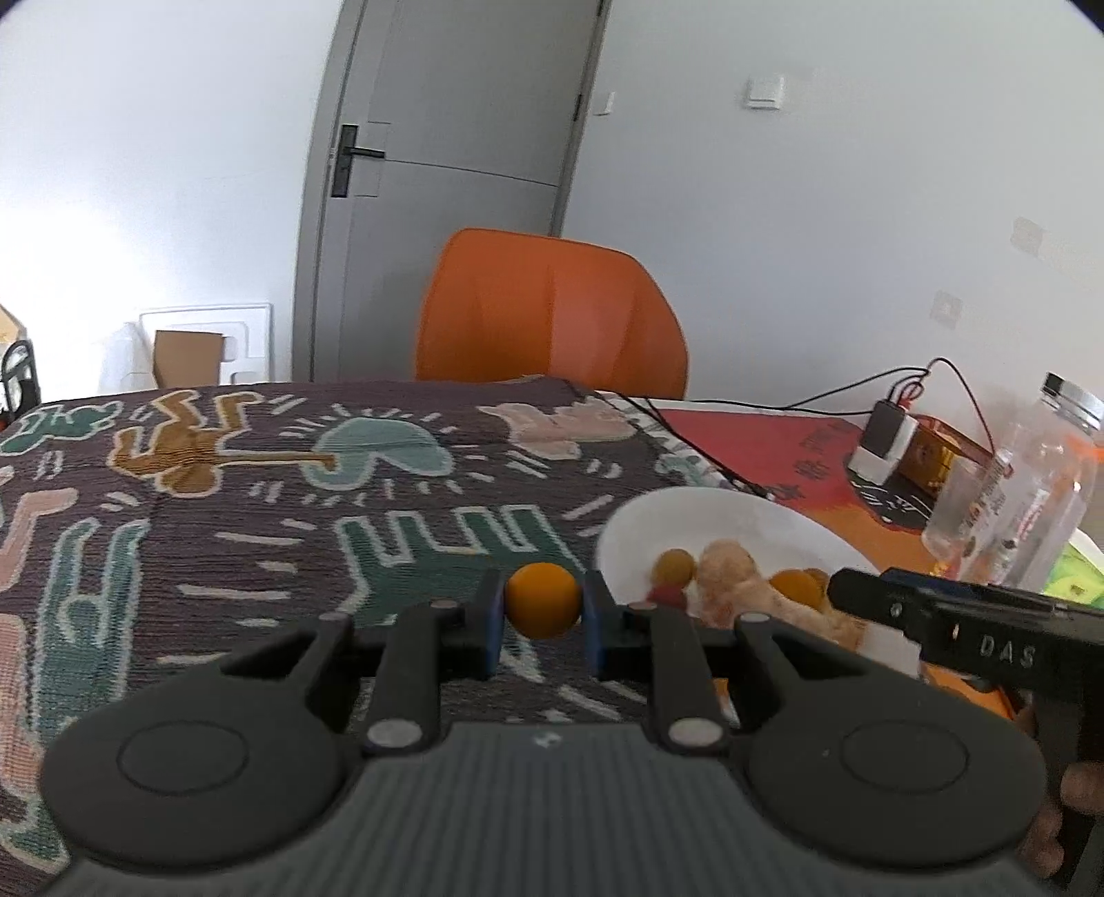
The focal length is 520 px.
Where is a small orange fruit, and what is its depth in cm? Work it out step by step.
Pixel: (542, 599)
Edge pixels: (543, 562), (543, 639)
Span in the image = 639 - 562 = 77 px
Real span ≈ 2.1 cm
Distance from the camera = focal length * real span / span in the image = 520 * 2.1 / 77 = 14.2 cm
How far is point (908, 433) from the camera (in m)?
0.563
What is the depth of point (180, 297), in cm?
124.9
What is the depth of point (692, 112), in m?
1.079
